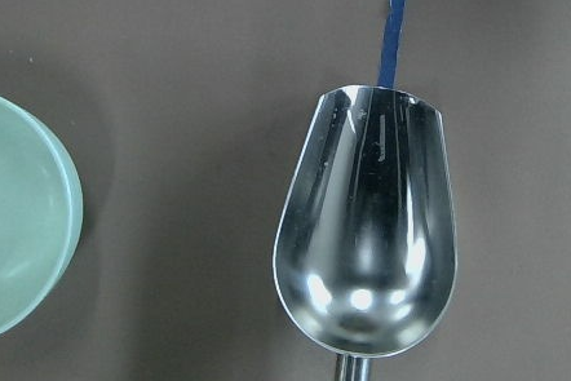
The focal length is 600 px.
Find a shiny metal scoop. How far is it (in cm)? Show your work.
Pixel: (364, 247)
Endpoints: (275, 243), (454, 243)
Size in pixels = 454 - 275 = 179 px
True size ≈ 9.8 cm
Distance from the camera = focal length * true size / size in pixels = 600 * 9.8 / 179 = 32.8 cm
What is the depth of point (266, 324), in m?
0.354
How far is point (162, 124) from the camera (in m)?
0.364
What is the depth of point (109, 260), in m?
0.361
